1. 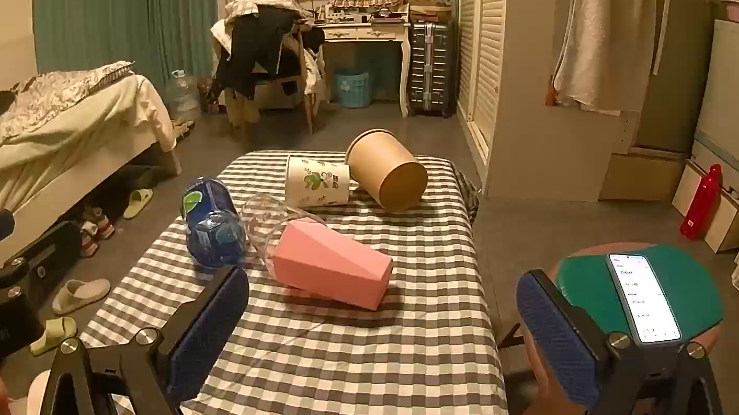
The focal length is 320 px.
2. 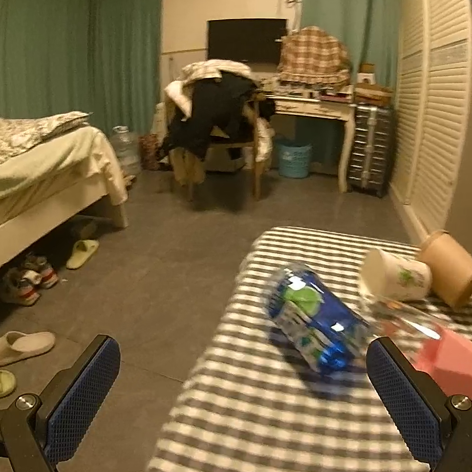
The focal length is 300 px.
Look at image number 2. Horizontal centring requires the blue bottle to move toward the left.
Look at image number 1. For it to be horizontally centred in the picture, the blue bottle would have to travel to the right.
